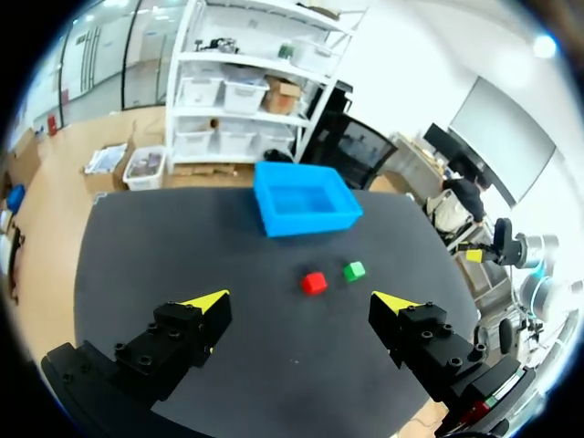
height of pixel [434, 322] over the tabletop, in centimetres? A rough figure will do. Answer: ~27 cm.
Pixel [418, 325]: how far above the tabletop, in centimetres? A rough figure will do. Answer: ~27 cm.
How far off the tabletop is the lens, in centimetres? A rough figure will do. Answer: ~31 cm.
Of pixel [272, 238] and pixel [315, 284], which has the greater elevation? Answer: Pixel [315, 284].
